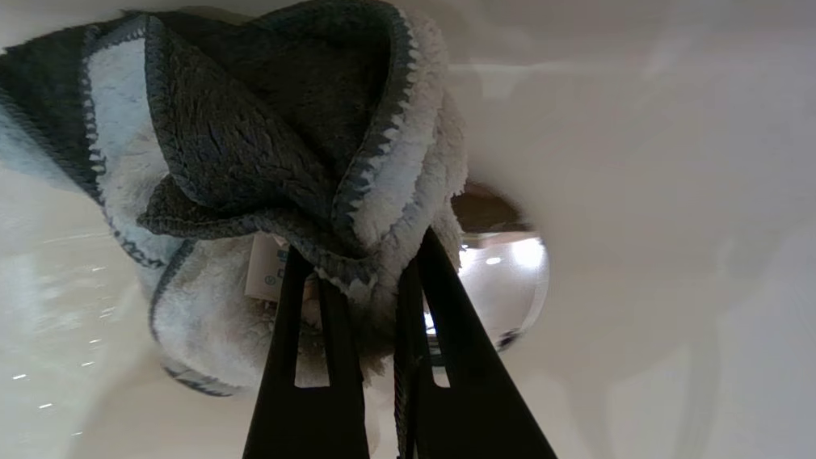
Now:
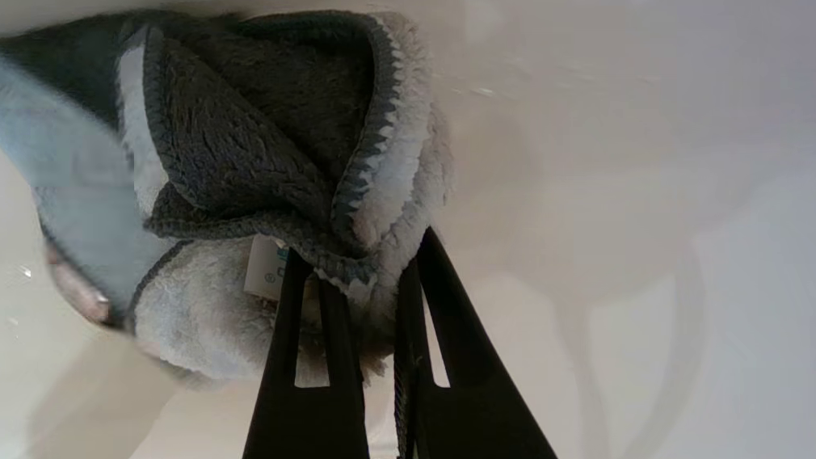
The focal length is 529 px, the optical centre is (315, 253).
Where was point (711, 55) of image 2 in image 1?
out of view
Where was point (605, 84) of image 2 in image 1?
out of view
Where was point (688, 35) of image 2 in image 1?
out of view
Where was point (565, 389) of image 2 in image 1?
out of view
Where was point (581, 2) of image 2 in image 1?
out of view
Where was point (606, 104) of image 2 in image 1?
out of view
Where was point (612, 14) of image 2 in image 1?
out of view
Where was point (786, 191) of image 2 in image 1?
out of view
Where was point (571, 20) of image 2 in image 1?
out of view
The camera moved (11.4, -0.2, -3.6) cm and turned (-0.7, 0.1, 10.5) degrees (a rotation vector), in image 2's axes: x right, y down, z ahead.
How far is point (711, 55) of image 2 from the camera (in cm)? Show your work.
Same point in image 1: out of view, so can't triangulate
Depth ≈ 18.7 cm
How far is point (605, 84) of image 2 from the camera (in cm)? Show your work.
Same point in image 1: out of view, so can't triangulate
Depth ≈ 19.9 cm
